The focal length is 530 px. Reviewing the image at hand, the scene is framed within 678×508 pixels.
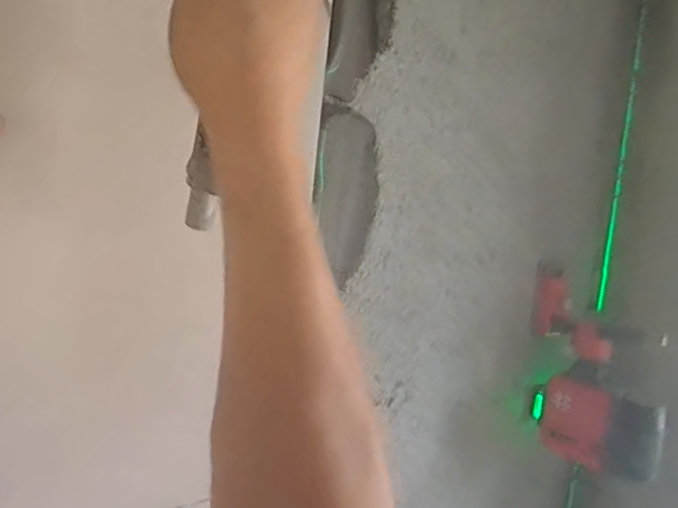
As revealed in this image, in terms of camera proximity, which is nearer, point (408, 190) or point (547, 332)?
point (408, 190)

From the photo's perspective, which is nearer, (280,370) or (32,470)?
(280,370)

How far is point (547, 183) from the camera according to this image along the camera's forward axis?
66.0cm

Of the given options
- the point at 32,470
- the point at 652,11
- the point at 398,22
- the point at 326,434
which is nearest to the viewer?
the point at 326,434

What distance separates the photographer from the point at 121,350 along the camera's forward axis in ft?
1.239

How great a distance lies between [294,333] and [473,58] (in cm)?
42.3

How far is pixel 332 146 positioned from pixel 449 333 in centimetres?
26.1

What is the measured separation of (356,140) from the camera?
18.98 inches

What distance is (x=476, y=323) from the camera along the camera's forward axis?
62.0 centimetres

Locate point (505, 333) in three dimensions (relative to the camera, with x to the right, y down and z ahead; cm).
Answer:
(20.8, 10.0, 65.3)

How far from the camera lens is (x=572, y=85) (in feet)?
2.144

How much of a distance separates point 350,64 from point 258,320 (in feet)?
0.933

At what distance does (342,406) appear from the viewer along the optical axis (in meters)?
0.247

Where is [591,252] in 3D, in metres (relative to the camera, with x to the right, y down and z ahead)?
(0.351, -0.003, 0.722)

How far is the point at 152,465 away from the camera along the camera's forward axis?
1.262 feet

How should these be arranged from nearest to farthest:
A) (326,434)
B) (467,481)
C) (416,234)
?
(326,434)
(416,234)
(467,481)

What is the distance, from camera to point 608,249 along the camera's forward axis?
2.459 ft

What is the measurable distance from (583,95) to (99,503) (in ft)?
2.215

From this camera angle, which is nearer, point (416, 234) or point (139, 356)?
point (139, 356)

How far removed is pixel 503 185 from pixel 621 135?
0.244 meters

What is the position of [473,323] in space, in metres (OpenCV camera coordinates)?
(0.158, 0.081, 0.616)

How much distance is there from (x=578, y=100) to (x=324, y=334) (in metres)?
0.573

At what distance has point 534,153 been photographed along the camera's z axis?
0.641m
